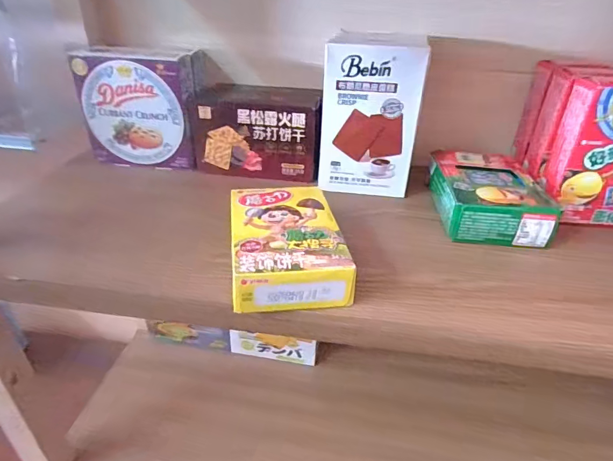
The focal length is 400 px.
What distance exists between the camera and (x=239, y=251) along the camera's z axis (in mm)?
292

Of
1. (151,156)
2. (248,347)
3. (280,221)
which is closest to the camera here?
(280,221)

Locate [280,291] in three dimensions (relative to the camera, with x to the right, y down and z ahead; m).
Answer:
(-0.018, 0.042, 0.279)

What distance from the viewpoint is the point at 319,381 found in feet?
2.437

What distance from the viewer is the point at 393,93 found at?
1.301 ft

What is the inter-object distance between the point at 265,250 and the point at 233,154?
21.5 centimetres

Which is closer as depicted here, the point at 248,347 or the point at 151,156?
the point at 151,156

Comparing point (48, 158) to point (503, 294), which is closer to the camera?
point (503, 294)

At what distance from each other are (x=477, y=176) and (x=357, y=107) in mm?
142

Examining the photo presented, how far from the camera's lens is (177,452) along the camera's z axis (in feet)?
1.801

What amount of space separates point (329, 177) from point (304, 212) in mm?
123

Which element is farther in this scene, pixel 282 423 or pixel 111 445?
pixel 282 423

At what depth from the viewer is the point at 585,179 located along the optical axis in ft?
1.264

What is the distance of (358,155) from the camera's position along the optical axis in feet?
1.414

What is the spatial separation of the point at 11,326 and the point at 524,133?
1.936 ft

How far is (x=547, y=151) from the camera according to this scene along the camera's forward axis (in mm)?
420

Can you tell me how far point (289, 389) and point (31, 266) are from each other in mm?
495

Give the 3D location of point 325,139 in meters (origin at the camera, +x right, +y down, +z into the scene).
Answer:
(0.020, -0.097, 0.430)

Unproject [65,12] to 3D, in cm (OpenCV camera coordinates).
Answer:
(-27.8, -25.1, 46.4)

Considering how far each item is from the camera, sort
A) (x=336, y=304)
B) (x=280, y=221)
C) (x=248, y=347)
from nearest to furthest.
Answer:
(x=336, y=304) < (x=280, y=221) < (x=248, y=347)

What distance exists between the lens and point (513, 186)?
39.2cm

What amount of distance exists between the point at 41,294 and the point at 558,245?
468mm

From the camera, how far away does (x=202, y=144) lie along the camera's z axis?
46.8cm
